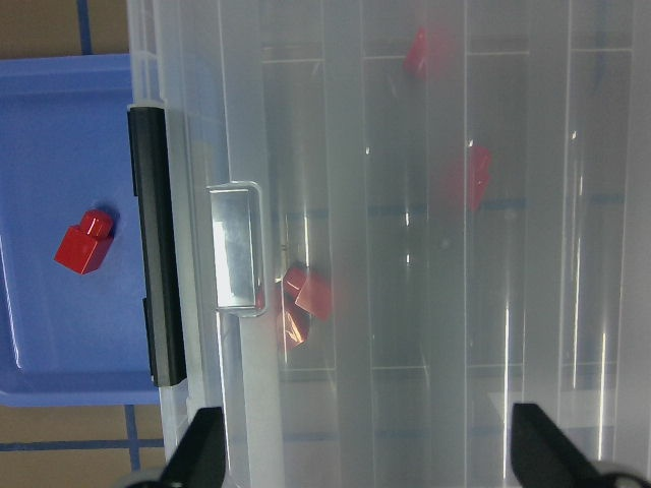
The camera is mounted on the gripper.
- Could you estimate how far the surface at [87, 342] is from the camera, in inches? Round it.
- The camera sees the surface at [87, 342] at a depth of 19 inches.
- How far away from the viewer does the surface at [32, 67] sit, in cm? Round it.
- Along the camera's viewing axis, the surface at [32, 67] is 42 centimetres out.
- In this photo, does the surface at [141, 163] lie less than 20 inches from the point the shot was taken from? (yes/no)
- yes
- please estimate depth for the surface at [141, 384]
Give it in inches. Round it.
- In this image, the depth of the surface at [141, 384] is roughly 18 inches.
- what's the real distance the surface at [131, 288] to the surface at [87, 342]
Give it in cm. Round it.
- The 3D distance between the surface at [131, 288] and the surface at [87, 342] comes to 7 centimetres.
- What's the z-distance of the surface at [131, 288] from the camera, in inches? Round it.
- From the viewpoint of this photo, the surface at [131, 288] is 18 inches away.
